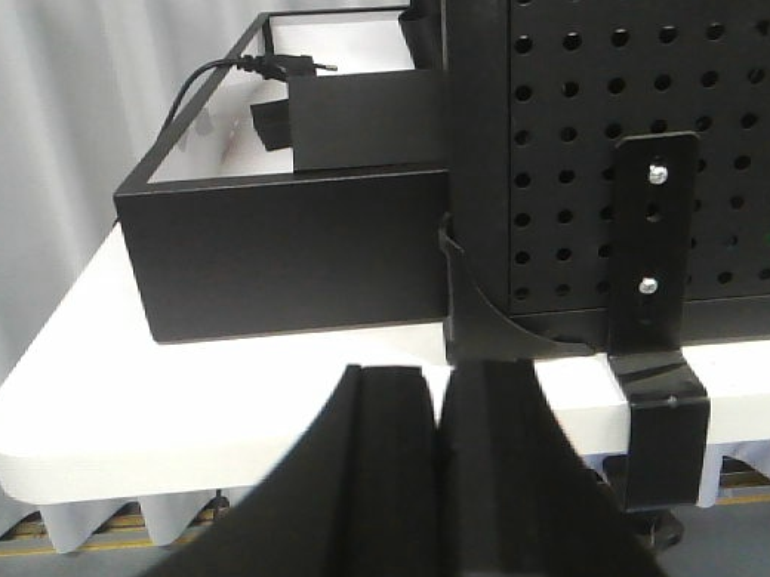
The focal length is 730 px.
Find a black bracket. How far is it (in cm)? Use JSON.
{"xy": [656, 166], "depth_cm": 25.7}
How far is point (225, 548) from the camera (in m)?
0.07
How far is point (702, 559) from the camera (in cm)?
120.3
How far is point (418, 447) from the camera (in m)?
0.09
